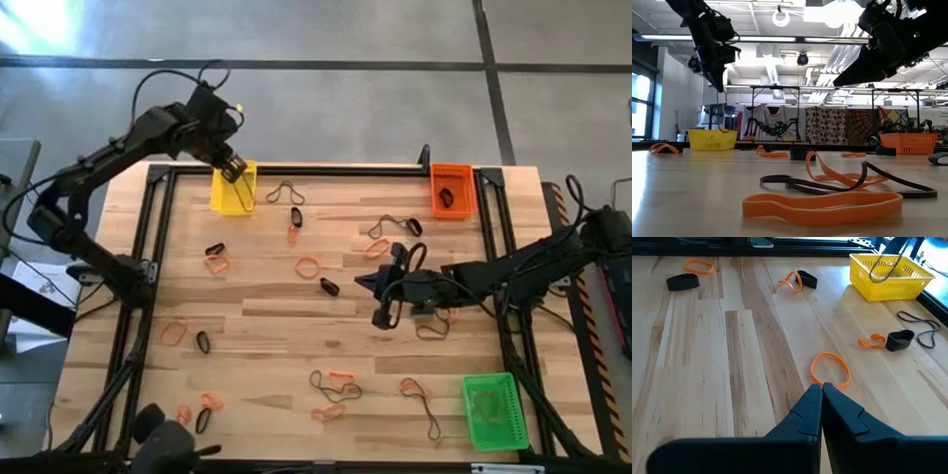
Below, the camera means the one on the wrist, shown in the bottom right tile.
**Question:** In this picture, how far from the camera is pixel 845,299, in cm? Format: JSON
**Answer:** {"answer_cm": 42.8}

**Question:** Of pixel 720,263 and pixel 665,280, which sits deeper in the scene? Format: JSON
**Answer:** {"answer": "pixel 720,263"}

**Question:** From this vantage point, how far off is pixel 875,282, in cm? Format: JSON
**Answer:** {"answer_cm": 39.2}

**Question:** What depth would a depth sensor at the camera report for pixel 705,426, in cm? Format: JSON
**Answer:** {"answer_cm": 22.9}

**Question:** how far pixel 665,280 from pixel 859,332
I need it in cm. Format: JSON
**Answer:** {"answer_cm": 37.1}

